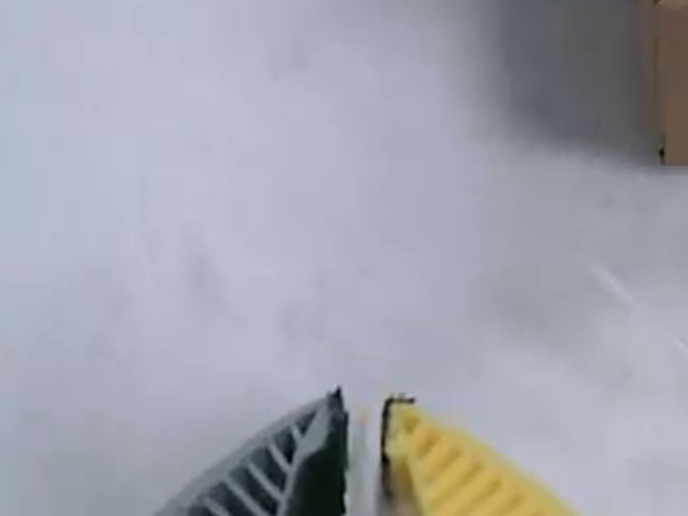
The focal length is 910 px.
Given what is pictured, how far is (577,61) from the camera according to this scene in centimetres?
19.2

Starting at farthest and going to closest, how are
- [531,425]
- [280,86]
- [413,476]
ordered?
[280,86]
[531,425]
[413,476]

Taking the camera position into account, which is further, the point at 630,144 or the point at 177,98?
the point at 177,98

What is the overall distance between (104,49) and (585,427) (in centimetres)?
15.7

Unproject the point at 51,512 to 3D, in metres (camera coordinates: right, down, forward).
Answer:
(-0.060, 0.053, 0.194)

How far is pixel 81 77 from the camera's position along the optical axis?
0.789 feet

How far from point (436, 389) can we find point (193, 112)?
0.094 metres

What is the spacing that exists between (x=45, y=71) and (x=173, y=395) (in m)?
0.102

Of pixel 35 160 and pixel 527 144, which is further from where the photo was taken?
pixel 35 160

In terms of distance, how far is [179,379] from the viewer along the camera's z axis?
0.196 meters

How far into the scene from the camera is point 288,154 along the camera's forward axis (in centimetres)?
20.9

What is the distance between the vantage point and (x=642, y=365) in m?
0.163

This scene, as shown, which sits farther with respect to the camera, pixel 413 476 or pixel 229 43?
pixel 229 43

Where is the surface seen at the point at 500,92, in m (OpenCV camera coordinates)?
(0.034, -0.036, 0.196)

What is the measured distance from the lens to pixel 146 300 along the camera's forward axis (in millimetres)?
207

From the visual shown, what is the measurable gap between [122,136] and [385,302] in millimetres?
85

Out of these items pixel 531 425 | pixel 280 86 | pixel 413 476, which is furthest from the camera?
pixel 280 86

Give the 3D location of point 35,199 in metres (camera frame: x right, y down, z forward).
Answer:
(-0.075, -0.014, 0.230)

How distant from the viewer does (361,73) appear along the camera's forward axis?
21.1 centimetres

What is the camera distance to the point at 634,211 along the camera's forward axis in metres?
0.175

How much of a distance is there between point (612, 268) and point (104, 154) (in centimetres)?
12.6

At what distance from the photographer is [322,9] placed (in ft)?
0.729

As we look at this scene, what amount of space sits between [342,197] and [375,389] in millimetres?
44
